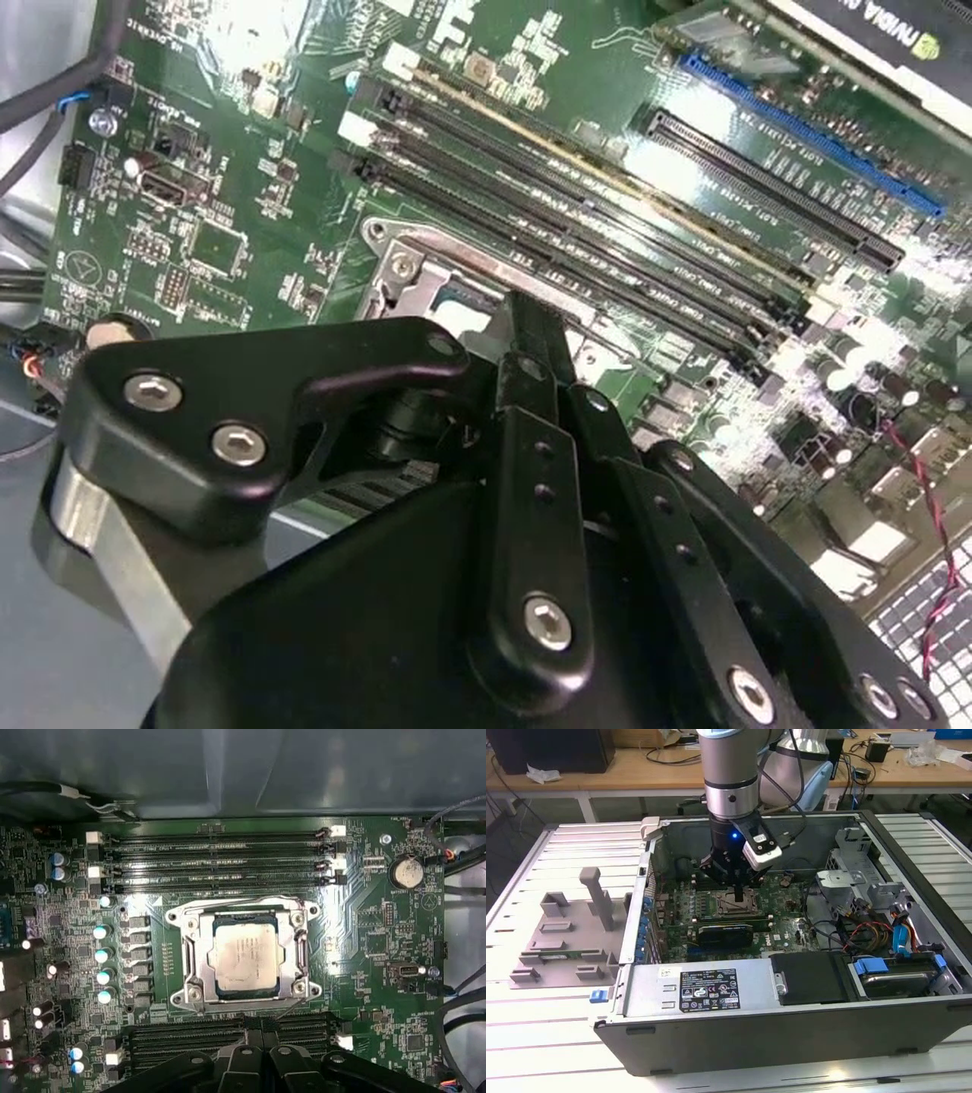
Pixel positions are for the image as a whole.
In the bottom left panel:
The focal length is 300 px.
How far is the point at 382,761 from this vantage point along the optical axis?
0.126 m

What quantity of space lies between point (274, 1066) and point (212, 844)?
0.462ft

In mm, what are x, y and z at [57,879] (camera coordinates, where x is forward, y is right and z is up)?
(186, -115, 22)

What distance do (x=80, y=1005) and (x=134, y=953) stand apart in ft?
0.175

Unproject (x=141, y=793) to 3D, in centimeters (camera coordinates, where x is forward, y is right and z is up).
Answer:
(16.3, -5.4, 6.6)

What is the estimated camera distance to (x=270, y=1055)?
0.367ft

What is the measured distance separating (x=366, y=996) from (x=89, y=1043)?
0.640 feet

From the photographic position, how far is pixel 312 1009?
213mm

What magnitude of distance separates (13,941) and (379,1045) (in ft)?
0.861

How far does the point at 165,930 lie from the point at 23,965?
8.8cm

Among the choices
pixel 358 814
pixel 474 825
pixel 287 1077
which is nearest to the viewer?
pixel 287 1077

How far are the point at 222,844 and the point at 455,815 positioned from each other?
0.566 ft

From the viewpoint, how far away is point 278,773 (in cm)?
13.6

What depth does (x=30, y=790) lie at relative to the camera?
13.6 cm

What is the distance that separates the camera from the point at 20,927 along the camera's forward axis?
0.194 metres

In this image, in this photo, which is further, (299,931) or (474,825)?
(474,825)

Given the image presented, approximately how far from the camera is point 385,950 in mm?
214

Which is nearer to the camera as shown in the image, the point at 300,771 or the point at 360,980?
the point at 300,771

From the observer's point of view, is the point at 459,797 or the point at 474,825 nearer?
the point at 459,797

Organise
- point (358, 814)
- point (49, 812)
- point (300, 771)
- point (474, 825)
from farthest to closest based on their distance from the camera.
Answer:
point (474, 825) → point (358, 814) → point (49, 812) → point (300, 771)

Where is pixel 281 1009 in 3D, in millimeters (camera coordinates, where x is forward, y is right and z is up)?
(209, 28, -66)

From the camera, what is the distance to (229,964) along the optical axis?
197 mm

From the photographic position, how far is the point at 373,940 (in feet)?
0.698
